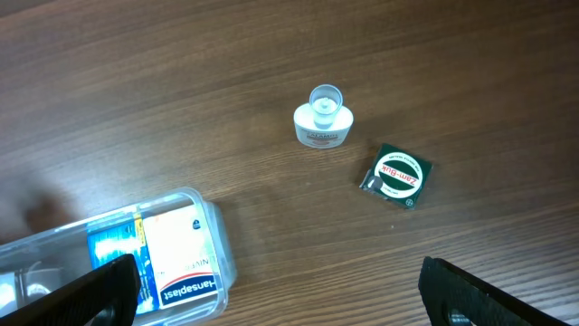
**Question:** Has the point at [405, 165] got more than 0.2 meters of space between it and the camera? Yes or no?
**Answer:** Yes

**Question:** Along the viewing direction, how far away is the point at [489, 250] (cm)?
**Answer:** Approximately 36.0 centimeters

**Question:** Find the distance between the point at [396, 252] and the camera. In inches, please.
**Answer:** Approximately 14.5 inches

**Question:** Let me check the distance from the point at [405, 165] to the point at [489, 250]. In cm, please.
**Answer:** Approximately 15.0 centimeters

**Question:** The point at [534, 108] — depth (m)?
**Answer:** Approximately 0.388 meters

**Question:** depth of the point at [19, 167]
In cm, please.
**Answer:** Approximately 43.2 centimeters

